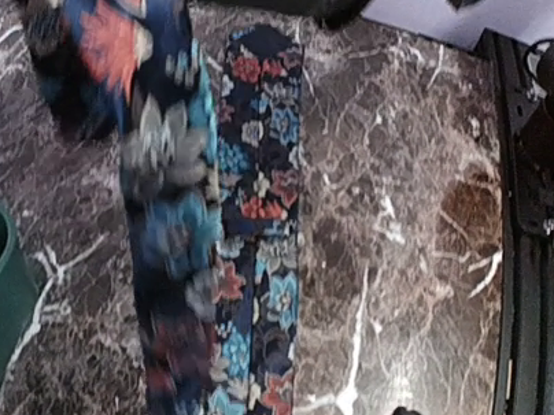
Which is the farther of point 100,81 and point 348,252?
point 348,252

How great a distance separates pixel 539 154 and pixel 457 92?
116mm

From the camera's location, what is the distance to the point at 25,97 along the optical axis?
0.392 metres

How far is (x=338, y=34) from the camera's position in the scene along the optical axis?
49.6 cm

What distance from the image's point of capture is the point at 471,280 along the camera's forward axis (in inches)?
13.93

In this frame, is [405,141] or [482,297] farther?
[405,141]

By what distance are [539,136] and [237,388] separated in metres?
0.343

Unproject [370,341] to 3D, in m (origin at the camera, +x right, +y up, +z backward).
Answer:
(0.067, -0.094, -0.318)

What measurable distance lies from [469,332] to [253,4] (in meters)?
0.299

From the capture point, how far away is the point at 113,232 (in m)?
0.335

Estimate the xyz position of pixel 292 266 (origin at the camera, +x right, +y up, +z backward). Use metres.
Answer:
(0.011, -0.042, -0.332)

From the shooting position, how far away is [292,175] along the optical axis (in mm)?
378

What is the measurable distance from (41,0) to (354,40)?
44.9cm

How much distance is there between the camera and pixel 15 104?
1.268 ft

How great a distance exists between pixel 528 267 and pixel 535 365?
0.085 m

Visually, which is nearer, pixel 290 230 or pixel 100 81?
pixel 100 81

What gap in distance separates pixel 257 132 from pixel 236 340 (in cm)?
18.1

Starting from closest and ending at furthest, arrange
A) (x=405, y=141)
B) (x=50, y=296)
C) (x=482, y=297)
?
(x=50, y=296) < (x=482, y=297) < (x=405, y=141)

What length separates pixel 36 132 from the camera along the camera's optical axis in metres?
0.372

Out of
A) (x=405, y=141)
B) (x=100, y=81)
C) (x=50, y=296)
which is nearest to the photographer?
(x=100, y=81)

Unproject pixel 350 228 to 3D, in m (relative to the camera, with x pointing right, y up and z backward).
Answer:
(0.057, -0.016, -0.365)

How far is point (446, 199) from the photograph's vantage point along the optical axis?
39.3cm

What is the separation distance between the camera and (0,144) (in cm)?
36.0
